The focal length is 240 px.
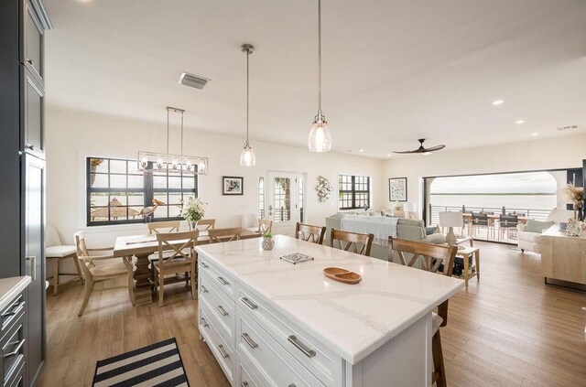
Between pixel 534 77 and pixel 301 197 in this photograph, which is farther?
pixel 301 197

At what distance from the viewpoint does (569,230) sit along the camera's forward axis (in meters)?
3.54

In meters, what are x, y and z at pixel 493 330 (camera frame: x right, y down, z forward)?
(2.06, 1.41, 2.45)

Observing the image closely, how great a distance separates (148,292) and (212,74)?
292 cm

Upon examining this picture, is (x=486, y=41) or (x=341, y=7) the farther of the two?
(x=486, y=41)

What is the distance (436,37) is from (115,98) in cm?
387

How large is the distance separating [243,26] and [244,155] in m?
1.11

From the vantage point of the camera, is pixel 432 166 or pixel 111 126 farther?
pixel 432 166

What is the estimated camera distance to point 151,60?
2379 mm

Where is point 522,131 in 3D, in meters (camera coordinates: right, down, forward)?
(4.74, -1.29, 4.93)

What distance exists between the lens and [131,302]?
311 cm

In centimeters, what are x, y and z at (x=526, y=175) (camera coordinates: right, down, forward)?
(709, -56, 723)

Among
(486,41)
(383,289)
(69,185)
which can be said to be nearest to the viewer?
(383,289)

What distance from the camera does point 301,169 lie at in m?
6.75

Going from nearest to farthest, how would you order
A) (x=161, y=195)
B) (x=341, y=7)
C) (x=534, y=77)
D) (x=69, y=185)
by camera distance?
(x=341, y=7), (x=534, y=77), (x=69, y=185), (x=161, y=195)

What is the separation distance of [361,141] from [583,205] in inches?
168

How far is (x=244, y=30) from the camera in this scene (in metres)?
1.94

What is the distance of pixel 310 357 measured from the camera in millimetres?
965

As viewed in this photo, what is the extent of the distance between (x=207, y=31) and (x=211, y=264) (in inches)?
76.0

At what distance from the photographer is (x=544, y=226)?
5.27 metres

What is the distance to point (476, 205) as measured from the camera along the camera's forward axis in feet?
27.0

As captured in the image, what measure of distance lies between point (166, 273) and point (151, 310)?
1.47 feet

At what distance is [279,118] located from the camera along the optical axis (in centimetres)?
415
